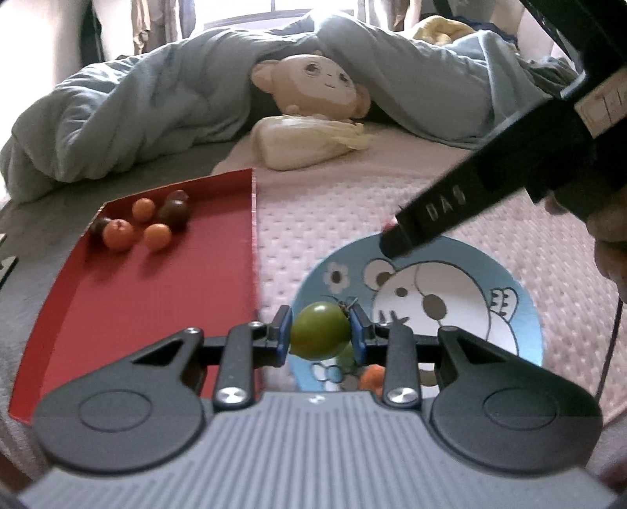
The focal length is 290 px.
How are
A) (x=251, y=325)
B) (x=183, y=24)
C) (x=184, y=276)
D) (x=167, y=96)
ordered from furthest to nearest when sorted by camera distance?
(x=183, y=24) → (x=167, y=96) → (x=184, y=276) → (x=251, y=325)

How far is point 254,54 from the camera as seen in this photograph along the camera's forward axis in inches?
18.78

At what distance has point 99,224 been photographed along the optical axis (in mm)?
299

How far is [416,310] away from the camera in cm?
23.5

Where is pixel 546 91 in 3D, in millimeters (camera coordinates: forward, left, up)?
(459, -540, 356)

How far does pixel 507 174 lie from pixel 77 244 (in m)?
0.407

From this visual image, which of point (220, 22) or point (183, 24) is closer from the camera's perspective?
point (183, 24)

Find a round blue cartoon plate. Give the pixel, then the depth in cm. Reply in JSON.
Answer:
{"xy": [521, 297], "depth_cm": 20.2}

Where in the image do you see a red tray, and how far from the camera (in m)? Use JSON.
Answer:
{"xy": [157, 281], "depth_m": 0.263}

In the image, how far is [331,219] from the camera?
333 mm

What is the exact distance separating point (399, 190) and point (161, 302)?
0.317 meters

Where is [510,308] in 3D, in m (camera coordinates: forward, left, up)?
(0.206, -0.166, -0.058)

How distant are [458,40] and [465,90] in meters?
0.254

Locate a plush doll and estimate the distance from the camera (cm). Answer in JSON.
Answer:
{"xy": [313, 83], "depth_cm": 46.7}

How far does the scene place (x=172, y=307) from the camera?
0.237 meters

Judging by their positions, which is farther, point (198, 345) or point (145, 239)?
point (145, 239)

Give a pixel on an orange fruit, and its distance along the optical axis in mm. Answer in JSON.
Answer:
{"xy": [372, 378], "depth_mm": 166}

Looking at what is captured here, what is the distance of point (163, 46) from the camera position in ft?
1.563

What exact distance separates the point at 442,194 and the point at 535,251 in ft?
0.942

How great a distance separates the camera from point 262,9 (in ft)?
5.850

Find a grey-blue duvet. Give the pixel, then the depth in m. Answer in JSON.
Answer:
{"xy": [136, 106], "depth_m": 0.419}

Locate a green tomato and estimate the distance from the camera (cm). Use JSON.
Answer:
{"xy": [319, 329], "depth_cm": 13.3}

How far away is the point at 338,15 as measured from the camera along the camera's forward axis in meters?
0.515
